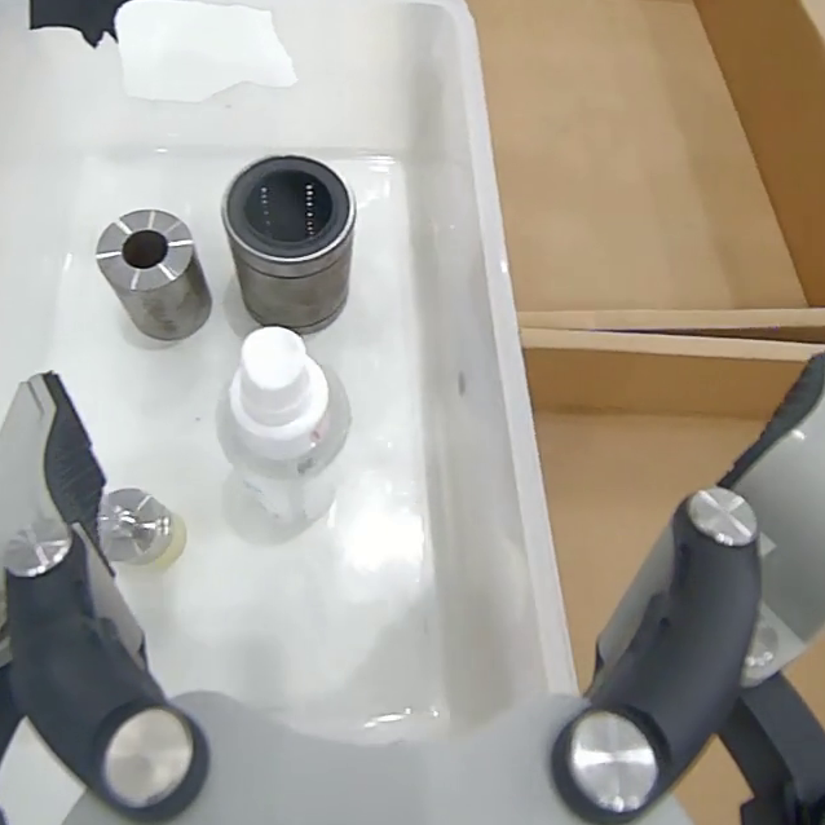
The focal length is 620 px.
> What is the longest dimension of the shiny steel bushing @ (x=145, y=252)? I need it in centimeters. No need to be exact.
6 cm
